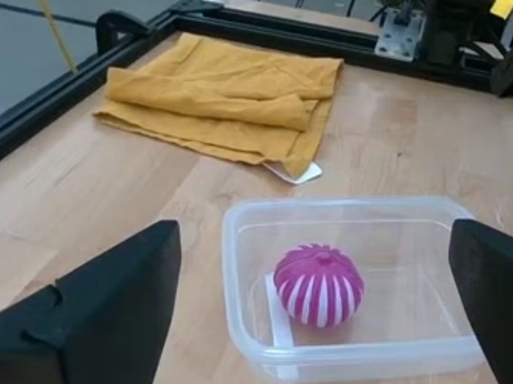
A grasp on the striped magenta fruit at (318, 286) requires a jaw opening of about 6 cm.
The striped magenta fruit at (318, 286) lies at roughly 30 cm from the camera.
